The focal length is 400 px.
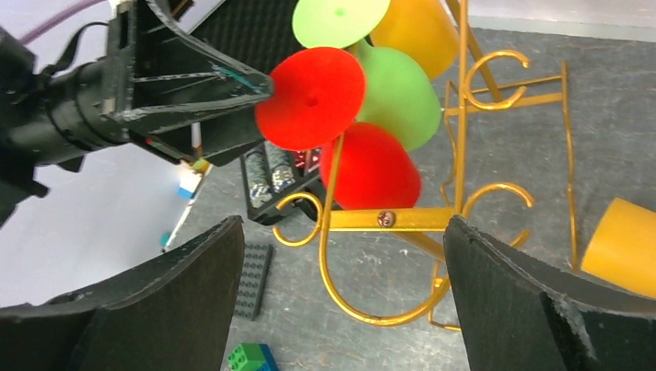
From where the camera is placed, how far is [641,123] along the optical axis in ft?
1.446

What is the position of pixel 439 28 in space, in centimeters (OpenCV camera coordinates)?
(10.7, -14.9, 37.0)

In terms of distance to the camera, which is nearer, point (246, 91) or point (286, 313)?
point (246, 91)

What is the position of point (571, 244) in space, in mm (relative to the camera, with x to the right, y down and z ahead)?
(281, 68, 443)

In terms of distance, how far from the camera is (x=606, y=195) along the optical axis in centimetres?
43.9

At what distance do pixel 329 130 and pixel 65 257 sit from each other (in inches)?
32.15

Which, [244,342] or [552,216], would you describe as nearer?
[552,216]

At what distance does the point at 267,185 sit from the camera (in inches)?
26.72

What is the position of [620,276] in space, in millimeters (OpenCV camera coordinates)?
(276, 86, 361)

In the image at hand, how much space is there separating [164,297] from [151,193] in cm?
90.2

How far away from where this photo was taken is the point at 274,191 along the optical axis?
67.2 centimetres

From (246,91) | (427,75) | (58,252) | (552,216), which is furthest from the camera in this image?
(58,252)

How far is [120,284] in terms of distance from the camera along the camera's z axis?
86 mm

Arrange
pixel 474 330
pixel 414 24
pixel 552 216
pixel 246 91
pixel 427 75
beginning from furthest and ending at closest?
pixel 552 216, pixel 427 75, pixel 414 24, pixel 246 91, pixel 474 330

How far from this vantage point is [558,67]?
0.520 meters

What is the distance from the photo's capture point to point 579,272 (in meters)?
0.430

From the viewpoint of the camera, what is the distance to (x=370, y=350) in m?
0.541

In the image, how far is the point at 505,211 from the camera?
50.0cm

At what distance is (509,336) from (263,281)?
62.8 centimetres

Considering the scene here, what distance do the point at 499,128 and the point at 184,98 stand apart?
445mm

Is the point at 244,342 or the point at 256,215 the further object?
the point at 256,215

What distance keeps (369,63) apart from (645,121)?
1.166 feet

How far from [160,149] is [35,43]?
61.0 cm
